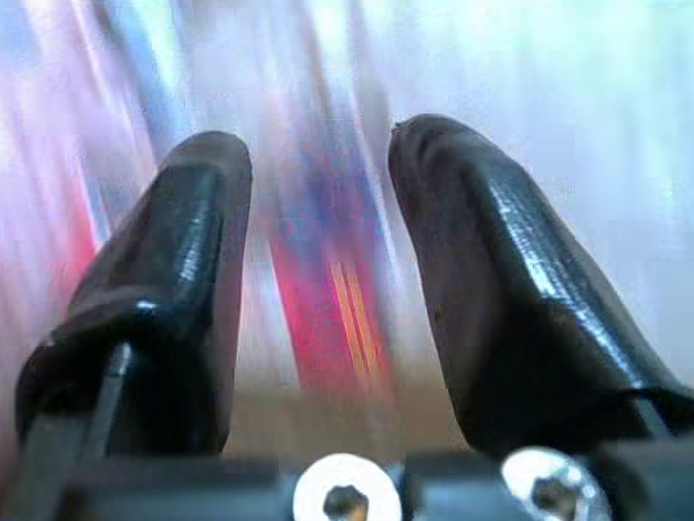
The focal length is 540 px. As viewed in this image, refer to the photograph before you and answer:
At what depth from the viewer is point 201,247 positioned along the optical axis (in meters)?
0.062

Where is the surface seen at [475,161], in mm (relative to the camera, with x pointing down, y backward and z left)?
(-13, -71, -17)

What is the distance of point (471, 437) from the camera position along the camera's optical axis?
0.074 metres

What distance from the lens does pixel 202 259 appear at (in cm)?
6.1

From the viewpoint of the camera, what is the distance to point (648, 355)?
64mm

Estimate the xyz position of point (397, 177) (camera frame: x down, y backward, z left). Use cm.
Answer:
(-1.5, -9.8, -0.9)

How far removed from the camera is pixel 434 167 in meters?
0.078

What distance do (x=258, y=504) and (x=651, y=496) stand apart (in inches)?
1.55

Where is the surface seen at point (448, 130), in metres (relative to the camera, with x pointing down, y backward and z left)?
(-0.020, -0.081, -0.015)

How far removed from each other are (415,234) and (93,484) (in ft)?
0.195

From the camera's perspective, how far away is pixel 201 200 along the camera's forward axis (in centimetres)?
6.6

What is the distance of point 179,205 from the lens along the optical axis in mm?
65

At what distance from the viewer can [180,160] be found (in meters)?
0.072

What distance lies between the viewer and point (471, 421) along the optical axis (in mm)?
73

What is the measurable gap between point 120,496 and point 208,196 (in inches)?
1.36
